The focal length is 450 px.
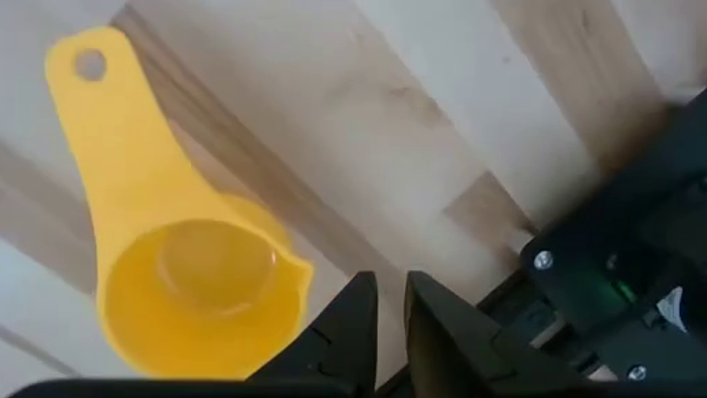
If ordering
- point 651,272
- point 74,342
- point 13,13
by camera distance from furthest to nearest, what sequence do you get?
point 74,342
point 651,272
point 13,13

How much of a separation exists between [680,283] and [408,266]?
119 mm

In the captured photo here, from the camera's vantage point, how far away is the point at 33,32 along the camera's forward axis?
0.551 ft

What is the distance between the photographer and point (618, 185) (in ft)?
0.694

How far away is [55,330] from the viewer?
209mm

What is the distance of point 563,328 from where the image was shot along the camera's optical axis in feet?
0.801

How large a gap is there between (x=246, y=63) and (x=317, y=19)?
0.114ft

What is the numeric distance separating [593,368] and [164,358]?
0.745ft

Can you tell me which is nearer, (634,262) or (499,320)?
(634,262)

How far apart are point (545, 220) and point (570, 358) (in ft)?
0.257

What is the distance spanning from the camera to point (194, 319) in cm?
20.6

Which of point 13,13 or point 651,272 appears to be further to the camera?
point 651,272

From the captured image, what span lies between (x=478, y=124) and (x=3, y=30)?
20.0cm

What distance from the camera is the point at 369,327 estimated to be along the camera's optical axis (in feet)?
0.249

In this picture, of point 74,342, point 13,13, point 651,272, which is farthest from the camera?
point 74,342

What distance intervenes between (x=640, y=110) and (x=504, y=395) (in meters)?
0.234

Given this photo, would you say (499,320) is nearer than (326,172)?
No

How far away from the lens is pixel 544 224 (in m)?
0.247

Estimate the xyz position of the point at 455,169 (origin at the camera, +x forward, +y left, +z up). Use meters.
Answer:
(0.224, -0.051, 0.015)

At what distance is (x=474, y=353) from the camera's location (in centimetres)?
6.5

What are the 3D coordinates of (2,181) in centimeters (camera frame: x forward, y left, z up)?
(18.3, 14.6, 0.7)

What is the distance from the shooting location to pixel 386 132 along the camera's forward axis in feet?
0.690

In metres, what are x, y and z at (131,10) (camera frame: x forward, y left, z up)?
(0.172, 0.085, 0.072)
